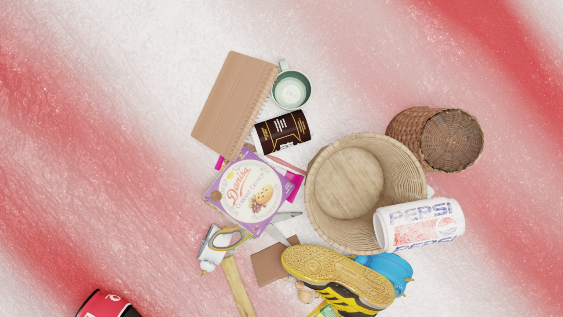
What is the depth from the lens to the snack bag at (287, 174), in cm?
92.0
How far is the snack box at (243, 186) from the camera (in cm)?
87.0
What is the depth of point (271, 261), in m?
0.904
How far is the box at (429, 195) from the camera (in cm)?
91.0
